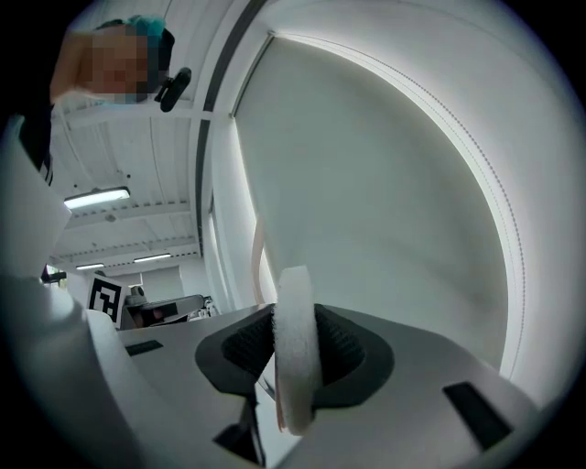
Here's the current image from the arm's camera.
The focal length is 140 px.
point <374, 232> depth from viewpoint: 27 cm.
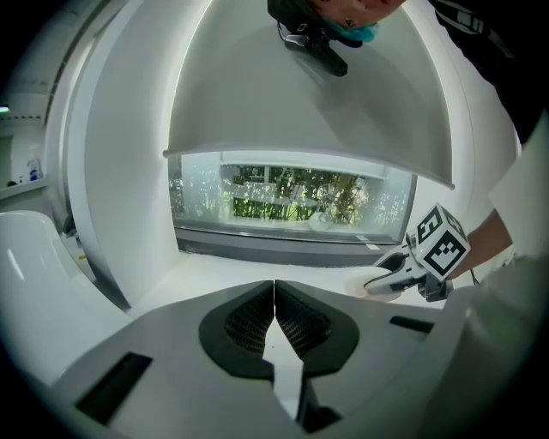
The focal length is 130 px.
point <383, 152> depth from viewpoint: 19 cm.
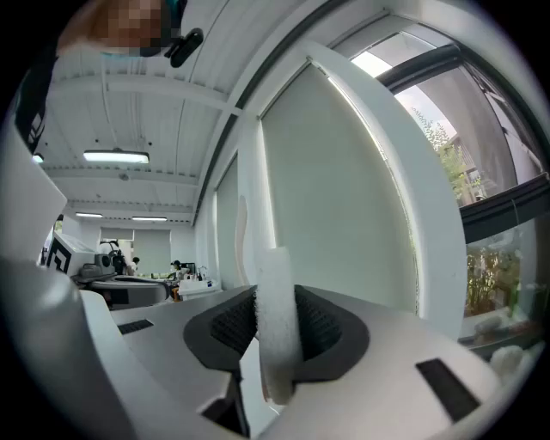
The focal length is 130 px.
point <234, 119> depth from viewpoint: 140 cm.
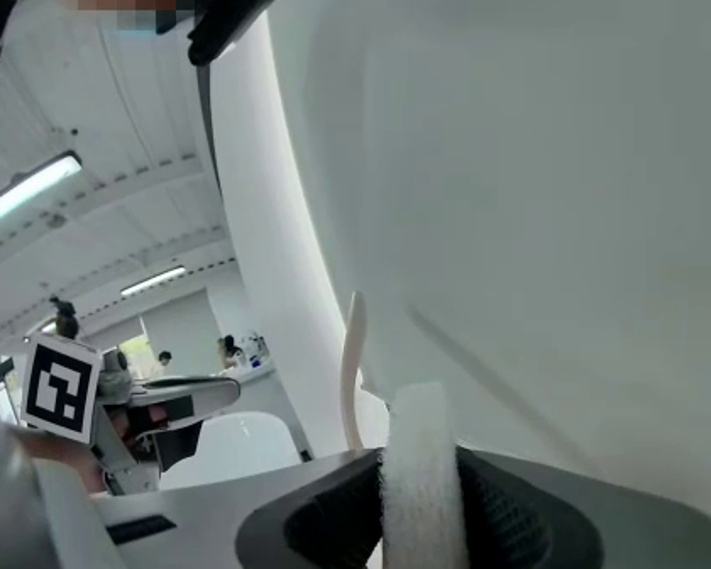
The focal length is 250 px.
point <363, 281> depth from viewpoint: 42 cm.
